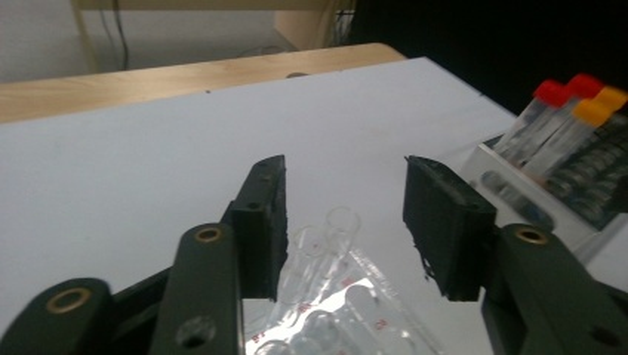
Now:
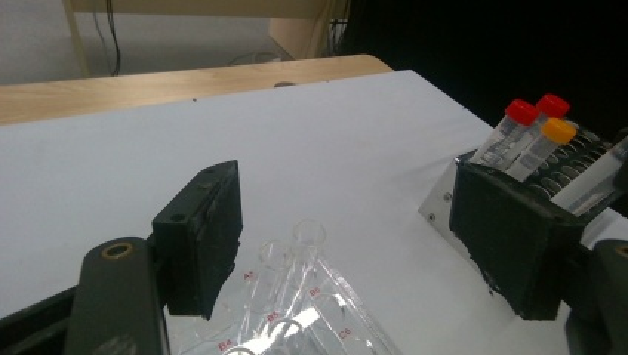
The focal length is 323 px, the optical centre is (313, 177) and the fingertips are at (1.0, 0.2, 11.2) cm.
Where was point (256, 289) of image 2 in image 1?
[289, 277]
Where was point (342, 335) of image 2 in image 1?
[378, 325]
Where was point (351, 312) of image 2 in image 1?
[386, 303]
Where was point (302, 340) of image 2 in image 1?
[333, 332]
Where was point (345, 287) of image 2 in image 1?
[378, 277]
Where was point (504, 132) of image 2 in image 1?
[531, 116]
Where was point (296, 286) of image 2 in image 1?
[325, 276]
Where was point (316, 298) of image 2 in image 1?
[347, 288]
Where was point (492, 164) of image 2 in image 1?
[517, 150]
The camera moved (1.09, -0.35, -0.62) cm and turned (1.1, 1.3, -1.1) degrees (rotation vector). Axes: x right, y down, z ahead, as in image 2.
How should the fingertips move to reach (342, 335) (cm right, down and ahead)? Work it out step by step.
Match in image 1: (378, 325)
Lens distortion: small
Corrected for the turn = (378, 325) rotated by (-1.1, -1.3, 1.1) degrees = (368, 333)
Disparity in x = 368 - 342 = 26 px
Pixels from centre = 368 - 313 = 55 px
Depth = (focal length * move right - pixels from centre * move ahead) / disparity = (323 * 1.09 - 55 * (-0.62)) / 26 = (352.07 - (-34.1)) / 26 = 386.17 / 26 = 14.9 cm
Right of the camera = (x - centre x) * depth / focal length = (342 - 313) * 14.9 / 323 = 1.3 cm
Down from the camera = (y - centre y) * depth / focal length = (335 - 177) * 14.9 / 323 = 7.3 cm
From the fingertips = (right, down, depth) - fingertips = (1.3, 7.3, 14.9) - (1.0, 0.2, 11.2) = (0.3, 7.1, 3.7) cm
Between the fingers? no
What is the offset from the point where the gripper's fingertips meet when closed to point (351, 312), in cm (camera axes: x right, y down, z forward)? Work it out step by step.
Match in image 1: (386, 303)
Lens distortion: small
Corrected for the turn = (386, 303) rotated by (-1.1, -1.3, 1.1) degrees = (376, 311)
Disparity in x = 376 - 351 = 25 px
Pixels from centre = 376 - 313 = 63 px
Depth = (focal length * move right - pixels from centre * move ahead) / disparity = (323 * 1.09 - 63 * (-0.62)) / 25 = (352.07 - (-39.06)) / 25 = 391.13 / 25 = 15.6 cm
Right of the camera = (x - centre x) * depth / focal length = (351 - 313) * 15.6 / 323 = 1.8 cm
Down from the camera = (y - centre y) * depth / focal length = (312 - 177) * 15.6 / 323 = 6.5 cm
From the fingertips = (right, down, depth) - fingertips = (1.8, 6.5, 15.6) - (1.0, 0.2, 11.2) = (0.8, 6.3, 4.4) cm
Between the fingers? no
